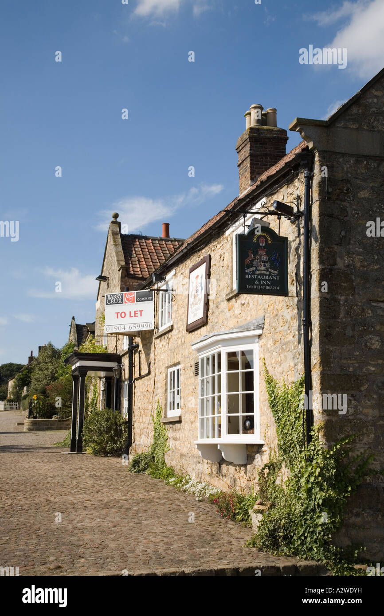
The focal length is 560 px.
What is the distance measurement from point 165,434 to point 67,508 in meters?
4.44

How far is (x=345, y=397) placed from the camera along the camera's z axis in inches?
275

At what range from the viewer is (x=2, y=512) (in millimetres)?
8773

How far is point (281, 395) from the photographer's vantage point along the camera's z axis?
7.68m

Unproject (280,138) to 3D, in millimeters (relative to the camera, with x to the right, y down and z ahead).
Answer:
(1987, -3828, 12562)

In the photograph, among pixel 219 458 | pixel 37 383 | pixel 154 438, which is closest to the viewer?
pixel 219 458

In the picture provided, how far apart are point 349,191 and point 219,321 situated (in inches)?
149

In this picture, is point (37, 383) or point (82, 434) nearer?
point (82, 434)

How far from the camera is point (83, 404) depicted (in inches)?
752

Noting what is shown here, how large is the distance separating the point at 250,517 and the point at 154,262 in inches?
546

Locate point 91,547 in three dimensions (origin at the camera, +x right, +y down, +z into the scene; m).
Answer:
(-1.23, 2.93, 6.81)

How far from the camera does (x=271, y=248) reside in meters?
7.72

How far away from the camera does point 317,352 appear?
703cm

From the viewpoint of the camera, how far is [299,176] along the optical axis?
791 cm

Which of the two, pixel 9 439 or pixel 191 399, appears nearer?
pixel 191 399

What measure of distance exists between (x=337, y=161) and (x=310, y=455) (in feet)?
12.9

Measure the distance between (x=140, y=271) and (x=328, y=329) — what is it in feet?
45.0

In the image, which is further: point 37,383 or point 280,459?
point 37,383

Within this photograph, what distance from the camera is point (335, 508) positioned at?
6.59m

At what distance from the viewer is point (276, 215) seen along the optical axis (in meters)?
8.23

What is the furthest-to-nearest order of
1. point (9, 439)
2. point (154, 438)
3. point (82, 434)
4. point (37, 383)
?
point (37, 383), point (9, 439), point (82, 434), point (154, 438)

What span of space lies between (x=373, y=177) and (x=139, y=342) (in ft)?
33.6

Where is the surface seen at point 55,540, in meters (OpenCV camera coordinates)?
(-1.75, 2.97, 7.10)
